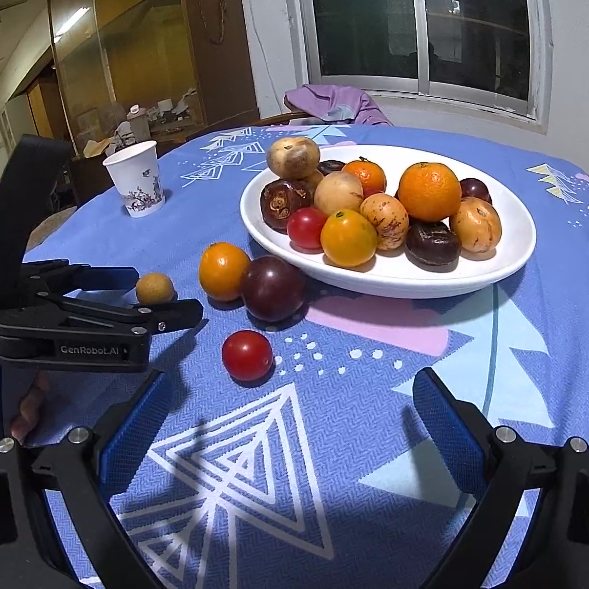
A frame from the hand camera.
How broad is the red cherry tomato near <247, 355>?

27 mm or so.

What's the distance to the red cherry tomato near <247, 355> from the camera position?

Roughly 148 mm.

